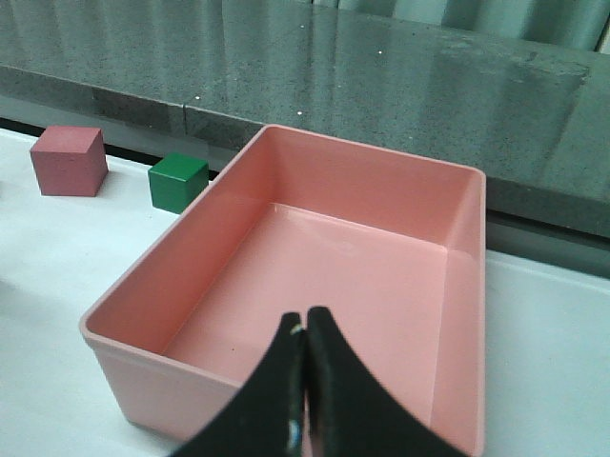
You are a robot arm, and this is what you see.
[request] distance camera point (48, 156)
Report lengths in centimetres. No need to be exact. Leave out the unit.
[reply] 52
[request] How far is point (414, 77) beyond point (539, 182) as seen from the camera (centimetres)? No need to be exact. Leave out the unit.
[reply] 24
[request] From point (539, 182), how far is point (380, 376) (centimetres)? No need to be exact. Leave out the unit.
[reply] 27
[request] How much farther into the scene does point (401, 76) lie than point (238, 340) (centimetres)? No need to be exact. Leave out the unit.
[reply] 32
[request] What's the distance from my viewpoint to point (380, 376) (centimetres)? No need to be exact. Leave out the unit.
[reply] 38
